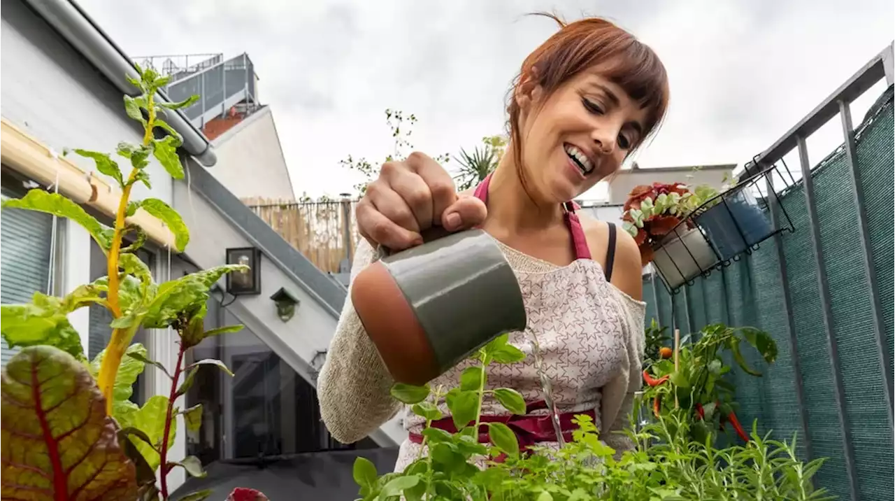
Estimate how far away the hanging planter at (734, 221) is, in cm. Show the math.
Edges: (710, 245), (763, 210)
Actual size ≈ 14.6 cm
Apparent size = √((763 - 710)² + (245 - 210)²) = 64 px
Focal length ≈ 640 px
Depth = focal length · actual size / apparent size = 640 · 14.6 / 64 = 146.0 cm
